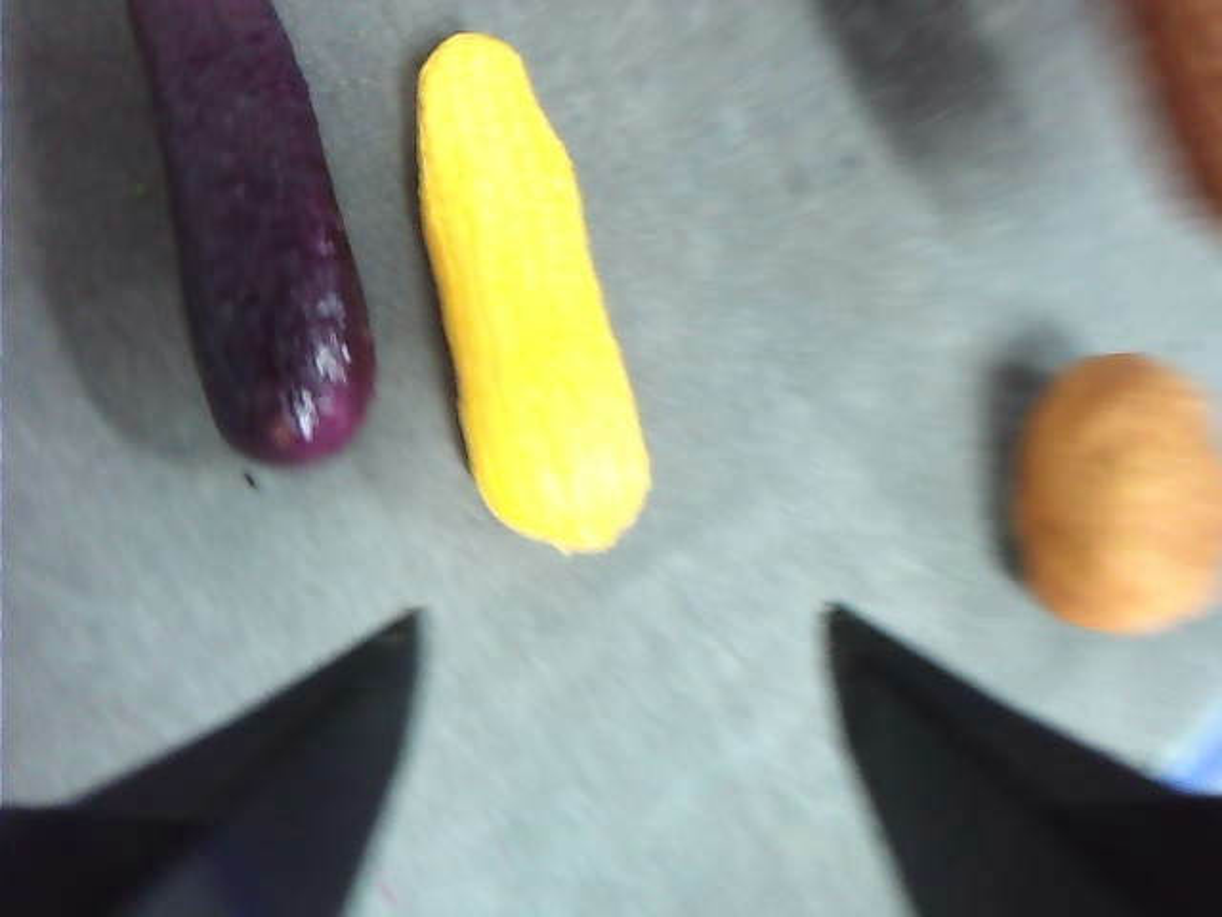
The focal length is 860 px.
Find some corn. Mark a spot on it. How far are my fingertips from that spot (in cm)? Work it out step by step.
Where the fingertips would meet: pixel (624, 634), depth ≈ 13.3 cm
Corn: pixel (529, 297), depth ≈ 22.3 cm
Ahead = object depth - fingertip depth = 22.3 - 13.3 = 9.0 cm
Right of the fingertips ≈ -2.4 cm
Down from the fingertips ≈ -6.9 cm
Straight-line distance = √(ahead² + right² + down²) = √(9.0² + (-2.4)² + (-6.9)²) = 11.6 cm
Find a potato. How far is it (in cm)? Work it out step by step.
Position in the image: (1119, 491)
Edge pixels: (1108, 354), (1108, 631)
Size in the image = 631 - 354 = 277 px
True size ≈ 9.2 cm
Distance from the camera = focal length · true size / size in the image = 860 · 9.2 / 277 = 28.6 cm
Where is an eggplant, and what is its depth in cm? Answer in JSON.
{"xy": [258, 232], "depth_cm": 20.2}
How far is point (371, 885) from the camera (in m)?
0.227
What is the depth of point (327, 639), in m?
0.229
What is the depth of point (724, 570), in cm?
27.2
